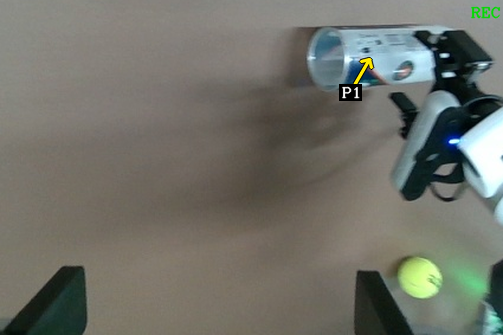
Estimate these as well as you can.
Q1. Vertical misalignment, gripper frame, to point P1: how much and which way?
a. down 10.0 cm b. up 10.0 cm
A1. b

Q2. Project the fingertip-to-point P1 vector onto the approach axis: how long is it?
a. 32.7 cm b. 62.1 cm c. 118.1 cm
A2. a

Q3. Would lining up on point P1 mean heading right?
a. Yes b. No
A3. a

